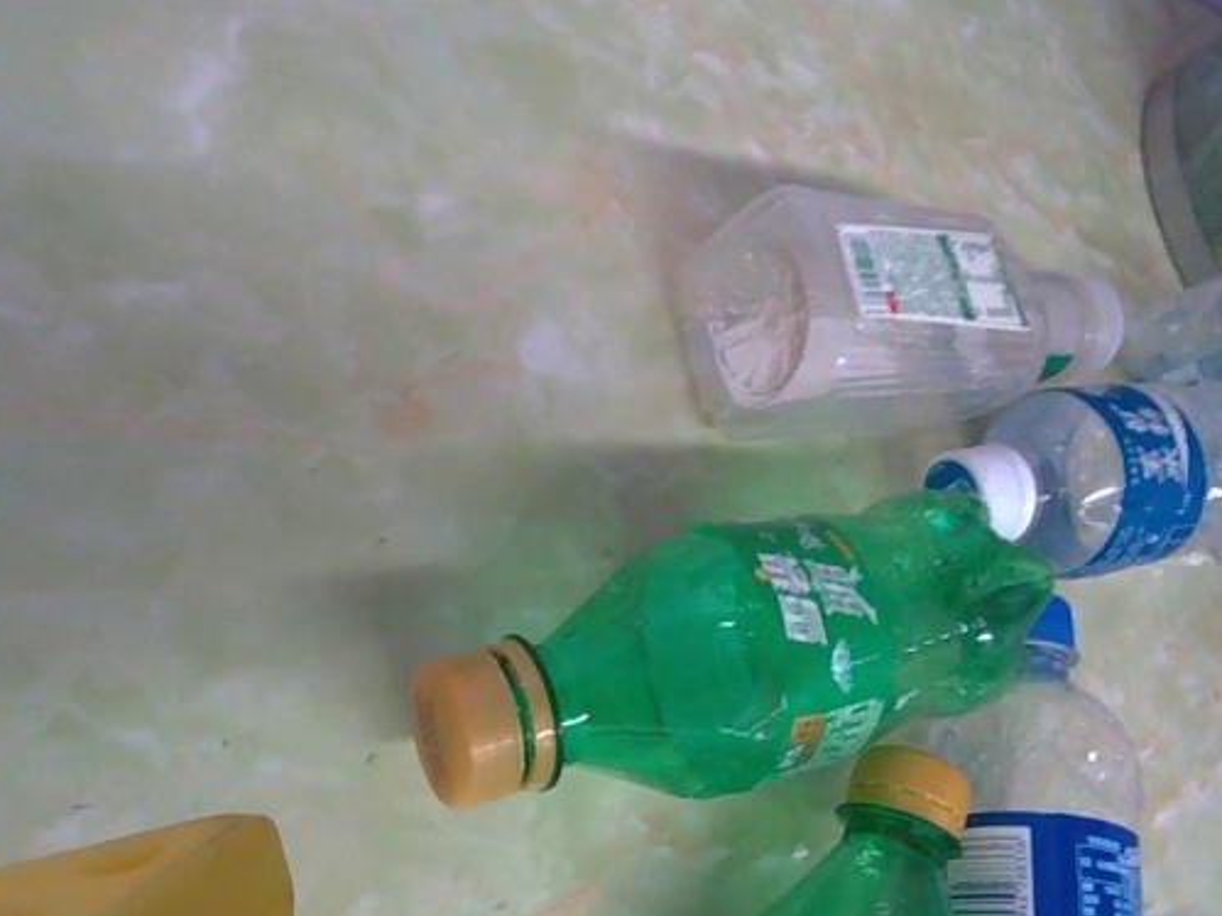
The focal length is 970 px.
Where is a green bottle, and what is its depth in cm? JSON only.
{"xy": [748, 652], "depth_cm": 20.1}
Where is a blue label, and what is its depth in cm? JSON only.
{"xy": [1042, 885], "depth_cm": 23.9}
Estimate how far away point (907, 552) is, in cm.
23.3
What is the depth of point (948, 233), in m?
0.27
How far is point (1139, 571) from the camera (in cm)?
38.6
